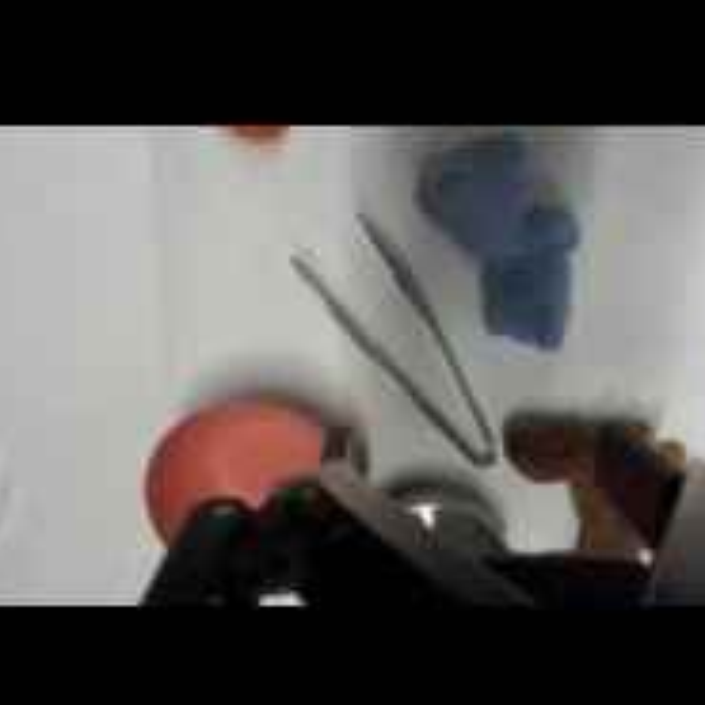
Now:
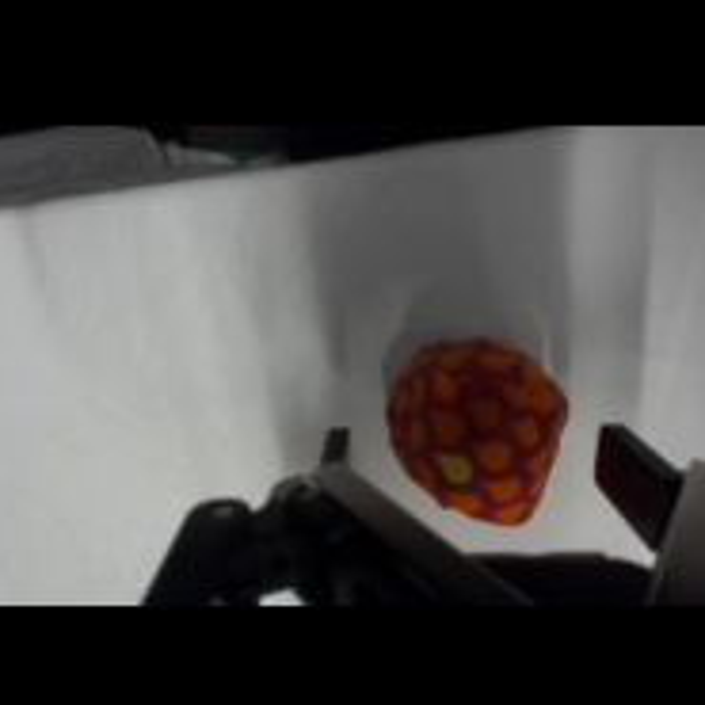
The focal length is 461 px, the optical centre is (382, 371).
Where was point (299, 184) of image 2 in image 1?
out of view
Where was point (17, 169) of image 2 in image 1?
out of view
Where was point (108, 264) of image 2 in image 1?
out of view
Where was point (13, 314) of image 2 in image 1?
out of view
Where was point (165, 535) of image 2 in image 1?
[63, 158]
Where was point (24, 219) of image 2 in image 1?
out of view
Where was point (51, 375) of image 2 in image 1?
out of view
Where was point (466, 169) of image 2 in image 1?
out of view
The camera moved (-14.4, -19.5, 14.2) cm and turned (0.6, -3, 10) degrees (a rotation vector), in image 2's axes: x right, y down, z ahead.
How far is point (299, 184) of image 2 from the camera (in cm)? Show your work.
In image 1: out of view, so can't triangulate
Estimated depth ~ 17.4 cm
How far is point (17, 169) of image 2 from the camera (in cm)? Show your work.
In image 1: out of view, so can't triangulate
Estimated depth ~ 50.6 cm
